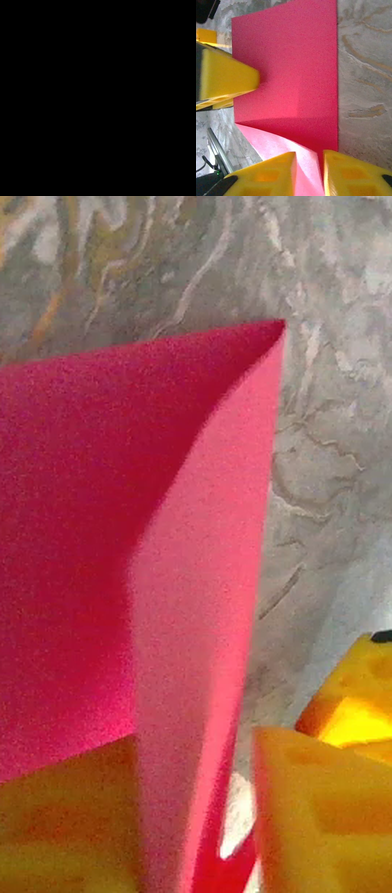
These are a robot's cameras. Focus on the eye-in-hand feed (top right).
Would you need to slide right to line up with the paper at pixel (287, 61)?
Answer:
no
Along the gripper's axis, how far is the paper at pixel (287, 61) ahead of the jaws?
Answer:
Estimated 2.2 in.
